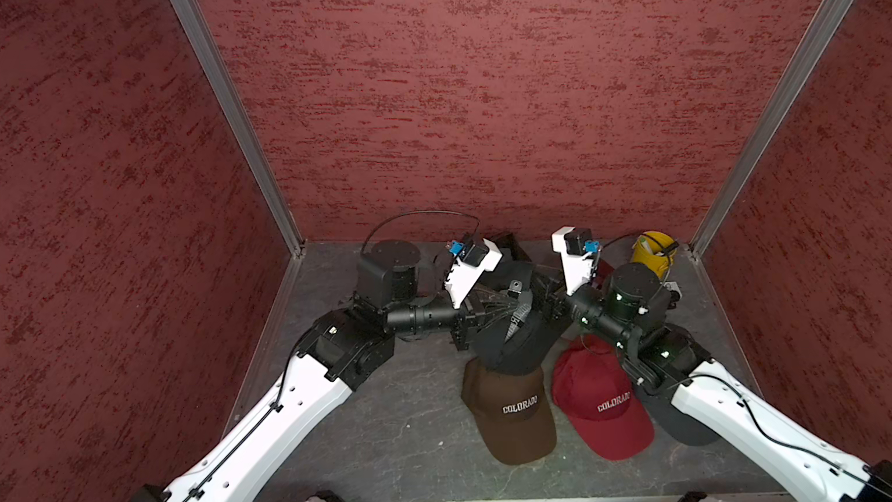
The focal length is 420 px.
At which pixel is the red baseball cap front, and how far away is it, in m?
(598, 395), 0.854 m
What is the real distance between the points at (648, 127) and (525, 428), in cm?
73.6
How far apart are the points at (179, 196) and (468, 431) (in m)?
0.725
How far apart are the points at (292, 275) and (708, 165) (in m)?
1.160
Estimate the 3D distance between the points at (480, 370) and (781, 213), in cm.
75.2
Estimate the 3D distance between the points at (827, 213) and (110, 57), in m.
1.262
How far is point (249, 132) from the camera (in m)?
0.975
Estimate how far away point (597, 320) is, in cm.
58.4
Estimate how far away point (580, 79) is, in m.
0.891
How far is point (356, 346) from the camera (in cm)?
46.1
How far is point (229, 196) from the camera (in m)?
0.945
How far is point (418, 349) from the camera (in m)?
1.019
